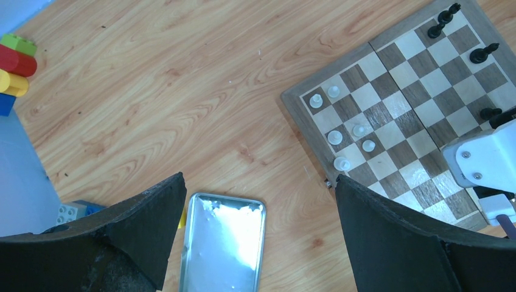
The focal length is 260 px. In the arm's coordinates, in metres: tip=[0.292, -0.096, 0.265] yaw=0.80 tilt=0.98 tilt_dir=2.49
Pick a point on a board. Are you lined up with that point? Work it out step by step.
Board: pixel (416, 90)
Where the gripper would land if lowered vertically: (289, 173)
Offset right in the image ≈ 0.172 m
Offset up in the image ≈ 0.113 m
Image right, in the arm's axes = (cos(yaw), sin(yaw)) = (cos(0.80), sin(0.80)) = (0.697, 0.717)
Image up, in the arm's axes = (-sin(yaw), cos(yaw)) = (-0.717, 0.697)
Move = offset right · image right + offset up · image up = 0.172 · (0.697, 0.717) + 0.113 · (-0.717, 0.697) = (0.039, 0.202) m
Goal = tip + move = (0.292, -0.096) + (0.039, 0.202) = (0.331, 0.106) m
Length of the move = √(0.039² + 0.202²) = 0.206 m
Lined up (within 0.02 m)? 0.206 ≥ 0.02, so no
